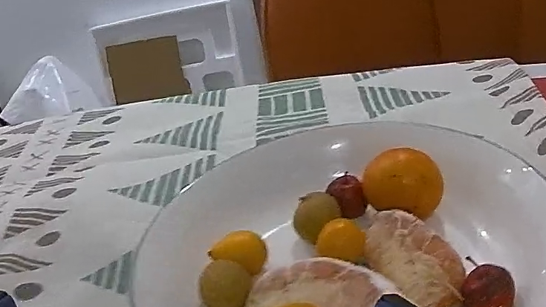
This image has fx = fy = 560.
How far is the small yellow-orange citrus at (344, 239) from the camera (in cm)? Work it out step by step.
Real span ≈ 2.4 cm
Edges: (319, 234), (366, 245)
Apparent span = √((366 - 319)² + (245 - 234)²) = 48 px
Depth = focal length · real span / apparent span = 560 · 2.4 / 48 = 28.0 cm
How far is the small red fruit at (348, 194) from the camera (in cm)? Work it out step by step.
Real span ≈ 2.6 cm
Edges: (336, 176), (362, 215)
Apparent span = √((362 - 336)² + (215 - 176)²) = 47 px
Depth = focal length · real span / apparent span = 560 · 2.6 / 47 = 31.0 cm
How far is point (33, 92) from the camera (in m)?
1.71
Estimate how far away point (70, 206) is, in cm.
38.1
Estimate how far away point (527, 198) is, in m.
0.24
